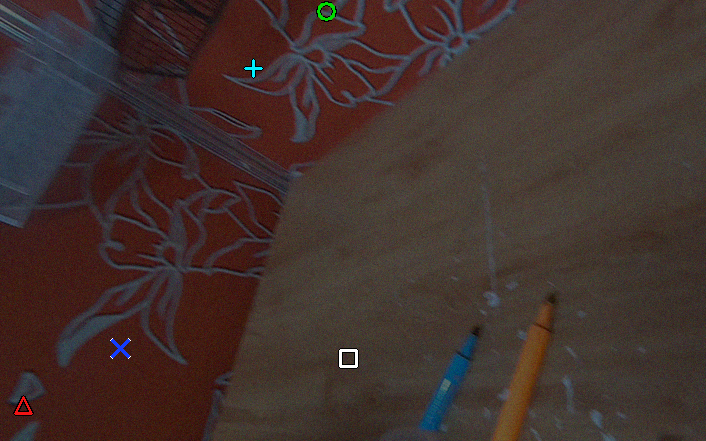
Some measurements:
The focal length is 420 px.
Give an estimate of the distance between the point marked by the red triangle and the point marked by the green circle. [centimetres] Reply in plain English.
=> Somewhere around 67.0 centimetres.
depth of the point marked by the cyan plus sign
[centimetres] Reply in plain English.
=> Maybe 75.8 centimetres.
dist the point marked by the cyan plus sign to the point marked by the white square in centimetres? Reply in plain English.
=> ~50.0 centimetres
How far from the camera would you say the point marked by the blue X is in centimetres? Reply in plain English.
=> Estimated at 72.8 centimetres.
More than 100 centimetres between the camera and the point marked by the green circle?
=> no
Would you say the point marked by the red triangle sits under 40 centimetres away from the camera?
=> no
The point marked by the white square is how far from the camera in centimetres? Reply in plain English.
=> I'd estimate 49.2 centimetres.
